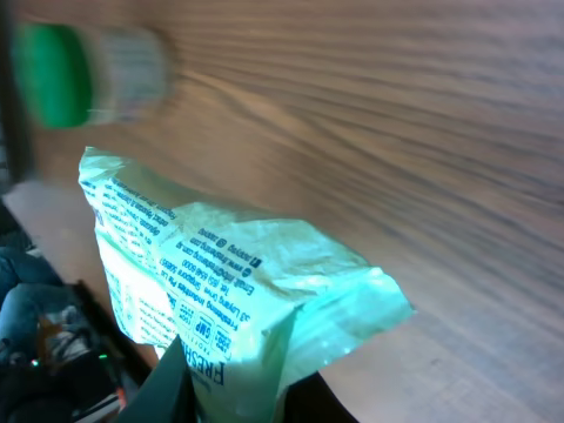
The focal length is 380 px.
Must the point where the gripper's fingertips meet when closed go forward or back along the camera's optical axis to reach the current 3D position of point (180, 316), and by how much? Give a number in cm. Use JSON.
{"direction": "back", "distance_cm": 1.9}

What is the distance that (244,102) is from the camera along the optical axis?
0.24 meters

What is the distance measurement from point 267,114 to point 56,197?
1.427ft

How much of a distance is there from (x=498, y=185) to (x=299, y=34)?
119mm

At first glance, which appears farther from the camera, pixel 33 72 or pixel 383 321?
pixel 33 72

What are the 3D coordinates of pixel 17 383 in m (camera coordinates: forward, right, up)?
(0.382, -0.284, -0.185)

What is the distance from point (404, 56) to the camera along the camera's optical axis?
0.17 meters

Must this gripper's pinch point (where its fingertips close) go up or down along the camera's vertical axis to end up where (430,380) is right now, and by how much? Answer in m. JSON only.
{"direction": "down", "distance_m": 0.053}

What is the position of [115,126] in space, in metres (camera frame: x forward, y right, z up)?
(0.353, -0.160, 0.082)

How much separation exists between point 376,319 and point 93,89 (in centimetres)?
22.9

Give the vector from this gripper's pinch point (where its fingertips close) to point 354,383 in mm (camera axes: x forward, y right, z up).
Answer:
(146, 53, -72)

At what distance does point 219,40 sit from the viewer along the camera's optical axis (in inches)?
9.31

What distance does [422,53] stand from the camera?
6.47 inches

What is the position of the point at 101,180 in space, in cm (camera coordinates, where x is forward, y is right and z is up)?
(10.7, -5.3, 0.9)

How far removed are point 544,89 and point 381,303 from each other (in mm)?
117

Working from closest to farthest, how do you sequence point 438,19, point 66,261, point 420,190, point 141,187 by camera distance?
point 141,187
point 438,19
point 420,190
point 66,261

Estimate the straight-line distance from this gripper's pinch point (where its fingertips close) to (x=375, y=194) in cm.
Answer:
12.3

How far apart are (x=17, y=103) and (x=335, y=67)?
0.52m

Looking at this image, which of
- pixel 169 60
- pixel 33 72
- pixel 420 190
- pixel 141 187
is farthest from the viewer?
pixel 169 60

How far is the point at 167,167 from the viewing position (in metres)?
0.31

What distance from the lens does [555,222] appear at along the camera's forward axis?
0.497 ft

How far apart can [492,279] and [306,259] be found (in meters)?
0.13

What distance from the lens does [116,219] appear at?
101mm

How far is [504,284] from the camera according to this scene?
6.66 inches

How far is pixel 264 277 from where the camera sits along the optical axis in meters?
0.07

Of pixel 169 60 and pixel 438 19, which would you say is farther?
pixel 169 60

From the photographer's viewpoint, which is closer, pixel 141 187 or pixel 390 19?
pixel 141 187
